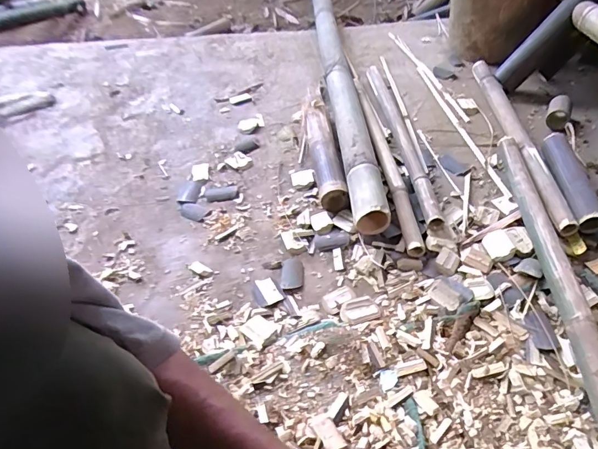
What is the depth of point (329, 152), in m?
0.939
